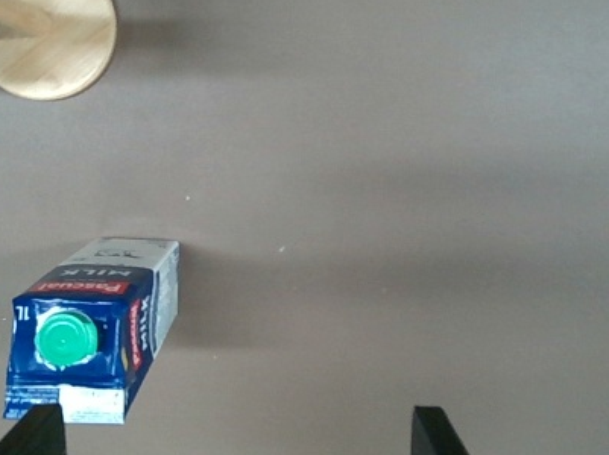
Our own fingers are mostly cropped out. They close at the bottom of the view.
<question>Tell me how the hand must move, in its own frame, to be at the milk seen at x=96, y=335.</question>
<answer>left by 94 millimeters, down by 22 millimeters, forward by 177 millimeters</answer>
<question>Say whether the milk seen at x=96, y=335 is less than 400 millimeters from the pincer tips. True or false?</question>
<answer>true</answer>
